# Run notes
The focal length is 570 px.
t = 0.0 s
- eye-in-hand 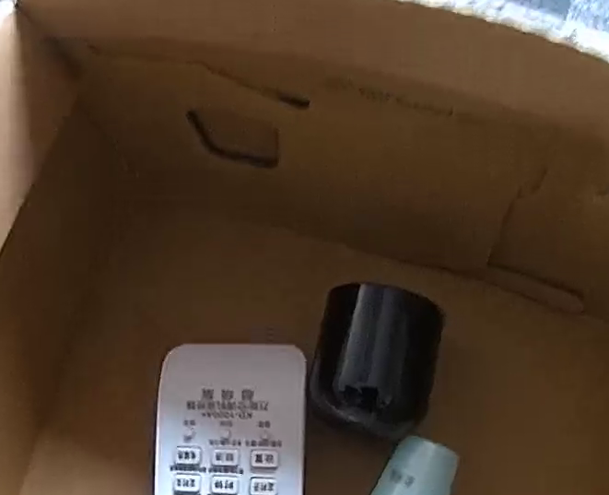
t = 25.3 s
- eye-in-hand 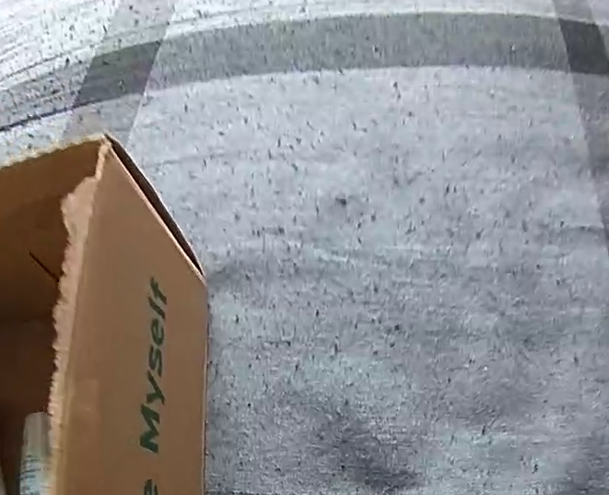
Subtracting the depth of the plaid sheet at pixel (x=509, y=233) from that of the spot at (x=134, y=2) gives 15.5 centimeters.
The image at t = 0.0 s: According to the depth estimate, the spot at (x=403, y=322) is 16.3 centimeters from the camera.
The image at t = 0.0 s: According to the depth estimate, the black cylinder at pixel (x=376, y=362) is 15.9 centimeters from the camera.
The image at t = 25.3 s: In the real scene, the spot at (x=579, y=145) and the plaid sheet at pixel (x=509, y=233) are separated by 7.6 centimeters, point to point.
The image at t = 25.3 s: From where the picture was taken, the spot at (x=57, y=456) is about 13.4 centimeters away.
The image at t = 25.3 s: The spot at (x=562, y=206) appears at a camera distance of 26.8 centimeters.
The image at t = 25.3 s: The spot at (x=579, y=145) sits 28.5 centimeters from the camera.
